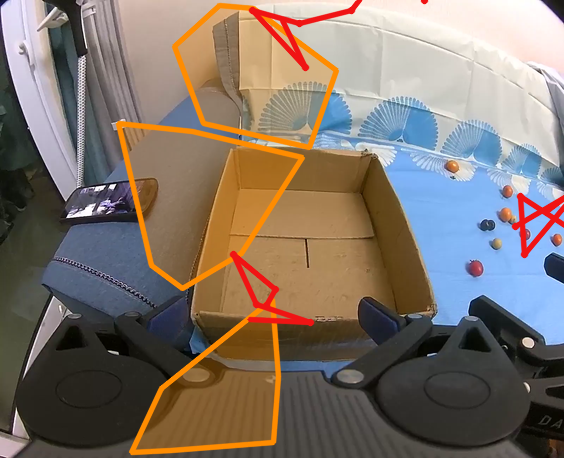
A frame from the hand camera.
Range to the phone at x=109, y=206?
313 mm
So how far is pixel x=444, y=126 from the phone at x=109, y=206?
901 mm
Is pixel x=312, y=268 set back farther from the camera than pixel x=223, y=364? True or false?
true
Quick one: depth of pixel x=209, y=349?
349 mm
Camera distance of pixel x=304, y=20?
535 mm
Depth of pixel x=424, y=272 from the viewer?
291 mm
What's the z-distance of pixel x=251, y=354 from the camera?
331 mm
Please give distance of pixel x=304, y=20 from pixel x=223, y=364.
812 mm
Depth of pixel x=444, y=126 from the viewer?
659 mm
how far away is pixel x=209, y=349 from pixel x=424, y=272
312 mm
